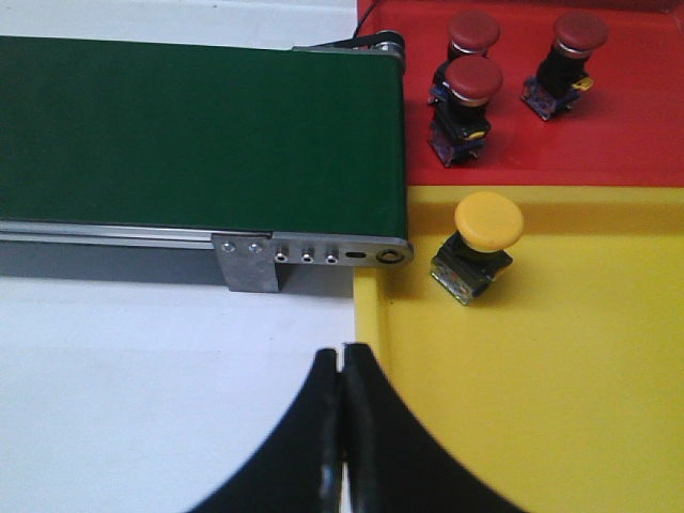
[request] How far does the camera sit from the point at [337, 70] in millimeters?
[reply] It's 359 mm away.
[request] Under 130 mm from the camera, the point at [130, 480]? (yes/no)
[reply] No
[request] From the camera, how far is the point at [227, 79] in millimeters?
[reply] 351 mm.
